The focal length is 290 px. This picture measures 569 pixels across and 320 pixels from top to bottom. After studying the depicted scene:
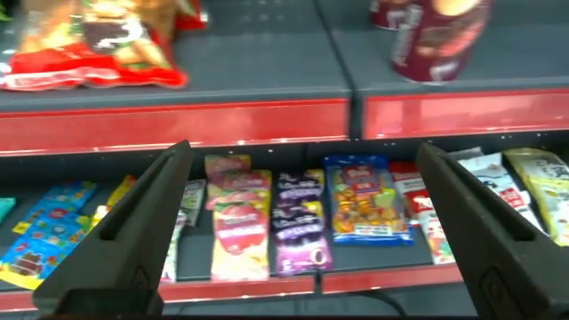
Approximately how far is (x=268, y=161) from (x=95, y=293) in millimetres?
668

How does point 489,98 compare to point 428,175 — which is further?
point 489,98

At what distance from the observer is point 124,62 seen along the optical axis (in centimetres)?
27.3

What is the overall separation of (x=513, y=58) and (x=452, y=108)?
0.11m

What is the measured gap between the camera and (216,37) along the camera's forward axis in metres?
0.36

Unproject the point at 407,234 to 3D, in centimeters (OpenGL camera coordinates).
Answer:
(25.5, -14.3, -60.3)

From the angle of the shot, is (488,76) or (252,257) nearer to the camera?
(488,76)

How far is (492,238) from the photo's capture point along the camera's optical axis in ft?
0.27

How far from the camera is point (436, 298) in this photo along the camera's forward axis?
92.8cm

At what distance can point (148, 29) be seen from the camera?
27.3 cm

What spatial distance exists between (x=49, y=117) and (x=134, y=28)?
0.364 ft

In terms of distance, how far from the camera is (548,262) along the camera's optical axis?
0.07m

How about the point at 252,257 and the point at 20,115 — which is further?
the point at 252,257

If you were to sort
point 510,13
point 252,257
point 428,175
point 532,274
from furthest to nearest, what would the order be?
point 252,257
point 510,13
point 428,175
point 532,274

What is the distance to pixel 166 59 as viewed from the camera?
28.3 centimetres

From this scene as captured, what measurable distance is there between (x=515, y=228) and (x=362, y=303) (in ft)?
3.07

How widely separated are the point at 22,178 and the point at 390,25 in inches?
33.95

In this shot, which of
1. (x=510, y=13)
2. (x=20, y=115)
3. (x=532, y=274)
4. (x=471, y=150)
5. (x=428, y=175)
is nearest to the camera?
(x=532, y=274)

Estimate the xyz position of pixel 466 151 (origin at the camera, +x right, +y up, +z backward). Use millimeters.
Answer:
(461, 34, -740)

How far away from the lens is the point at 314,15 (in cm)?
41.6

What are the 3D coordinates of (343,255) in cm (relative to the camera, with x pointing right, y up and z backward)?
(12.1, -18.3, -59.2)

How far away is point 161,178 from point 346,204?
57.1 cm

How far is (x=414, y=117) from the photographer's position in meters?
0.28
